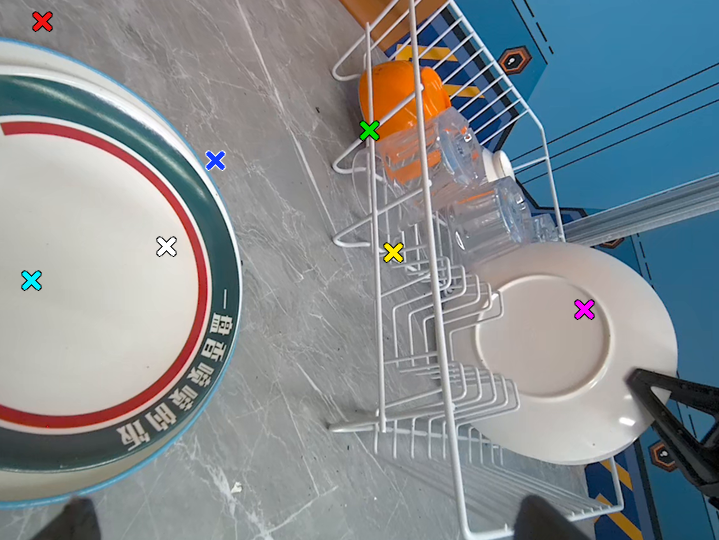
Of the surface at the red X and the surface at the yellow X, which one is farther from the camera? Farther: the surface at the yellow X
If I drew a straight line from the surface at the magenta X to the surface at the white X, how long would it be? About 36.6cm, straight-line.
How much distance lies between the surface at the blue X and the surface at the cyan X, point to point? Straight line: 15.2cm.
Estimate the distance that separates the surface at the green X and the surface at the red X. Just about 26.2cm.
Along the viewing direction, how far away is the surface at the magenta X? That's 41.9cm.
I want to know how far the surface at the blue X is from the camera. About 30.8cm from the camera.
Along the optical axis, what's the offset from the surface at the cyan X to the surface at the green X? Something like 22.2cm.
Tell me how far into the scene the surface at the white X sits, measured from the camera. 24.8cm, roughly.
